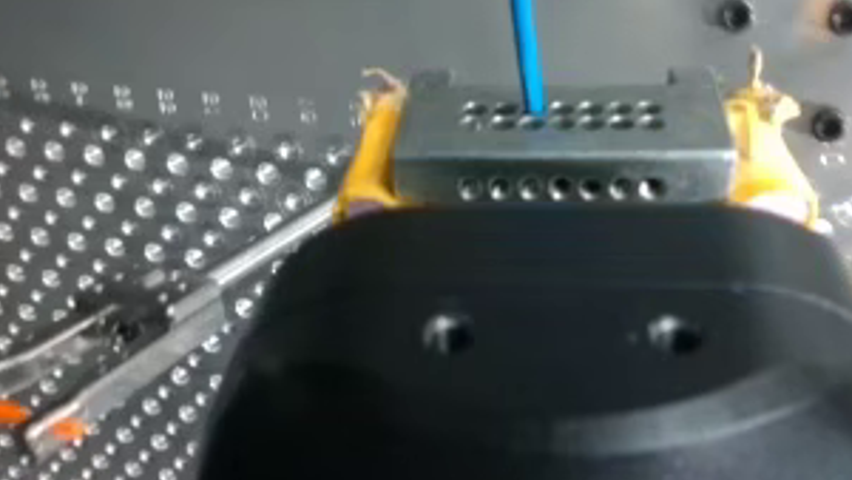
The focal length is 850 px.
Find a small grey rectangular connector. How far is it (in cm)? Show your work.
Pixel: (629, 143)
Edges: (398, 138), (730, 134)
Apparent span = √((730 - 398)² + (138 - 134)²) = 332 px
Real span ≈ 5.7 cm
Depth = focal length · real span / apparent span = 850 · 5.7 / 332 = 14.6 cm
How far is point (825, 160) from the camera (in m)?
0.260
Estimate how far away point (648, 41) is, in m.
0.261
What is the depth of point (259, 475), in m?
0.088
